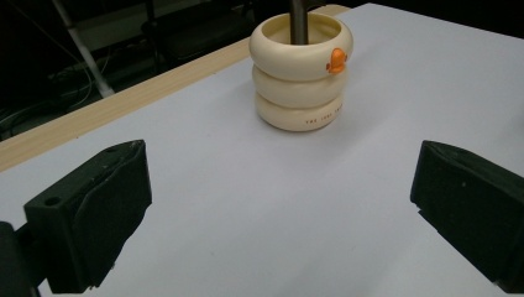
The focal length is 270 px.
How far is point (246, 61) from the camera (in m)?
0.422
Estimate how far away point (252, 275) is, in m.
0.197
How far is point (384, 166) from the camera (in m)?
0.262
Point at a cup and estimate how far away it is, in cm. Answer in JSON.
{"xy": [300, 72], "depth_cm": 24.2}
